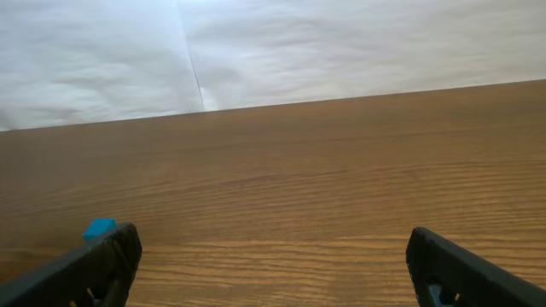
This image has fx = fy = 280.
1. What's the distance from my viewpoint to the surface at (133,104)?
The depth of the surface at (133,104) is 66.8 cm.
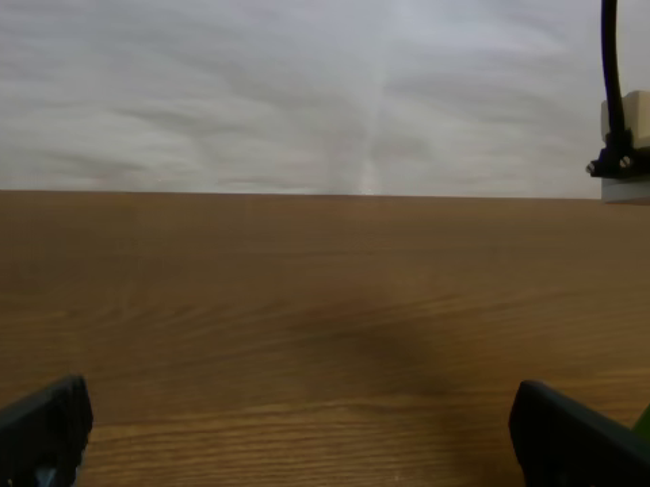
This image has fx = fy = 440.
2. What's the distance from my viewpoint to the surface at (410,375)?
The depth of the surface at (410,375) is 36.5 cm.
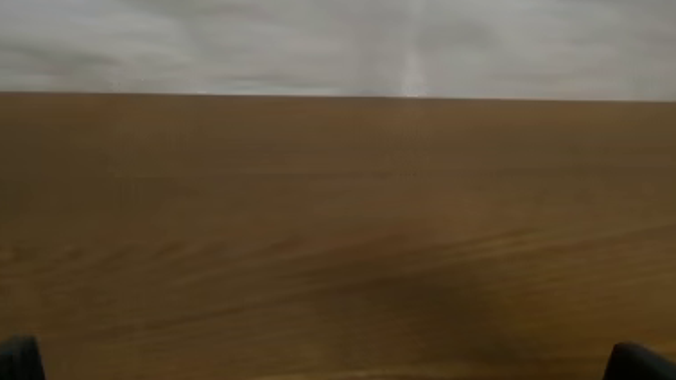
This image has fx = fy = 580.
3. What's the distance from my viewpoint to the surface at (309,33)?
The depth of the surface at (309,33) is 62.1 cm.
